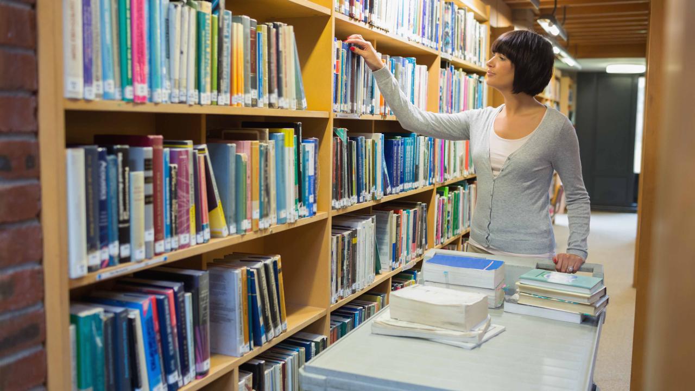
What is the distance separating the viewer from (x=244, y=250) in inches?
101

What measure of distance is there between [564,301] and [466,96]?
2848 millimetres

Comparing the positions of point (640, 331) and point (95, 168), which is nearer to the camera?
point (95, 168)

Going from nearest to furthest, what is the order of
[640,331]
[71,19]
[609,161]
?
[71,19] → [640,331] → [609,161]

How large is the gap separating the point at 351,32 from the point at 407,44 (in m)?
0.52

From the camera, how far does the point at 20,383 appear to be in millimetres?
1287

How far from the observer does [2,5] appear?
1209mm

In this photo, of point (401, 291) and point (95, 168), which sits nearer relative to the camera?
point (95, 168)

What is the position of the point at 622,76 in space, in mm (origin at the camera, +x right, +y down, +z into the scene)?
(5435, -2355, 12117)

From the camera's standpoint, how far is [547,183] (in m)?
2.42

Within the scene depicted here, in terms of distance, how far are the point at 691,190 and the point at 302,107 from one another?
1.45 m

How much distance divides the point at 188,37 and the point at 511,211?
138 cm

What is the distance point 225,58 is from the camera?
1854 mm

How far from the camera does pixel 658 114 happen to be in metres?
2.31

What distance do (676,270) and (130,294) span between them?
1342mm

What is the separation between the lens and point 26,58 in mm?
1256

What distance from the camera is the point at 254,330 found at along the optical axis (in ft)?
6.81

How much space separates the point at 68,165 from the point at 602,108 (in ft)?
41.1

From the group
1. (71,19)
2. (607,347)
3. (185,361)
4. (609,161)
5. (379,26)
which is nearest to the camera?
(71,19)

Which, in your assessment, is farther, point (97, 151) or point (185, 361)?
point (185, 361)

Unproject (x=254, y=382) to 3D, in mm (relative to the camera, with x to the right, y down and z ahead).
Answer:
(-329, 662, 2178)

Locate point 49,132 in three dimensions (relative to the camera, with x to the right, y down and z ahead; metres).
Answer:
(-0.63, -0.13, 1.29)

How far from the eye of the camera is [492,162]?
7.92 feet
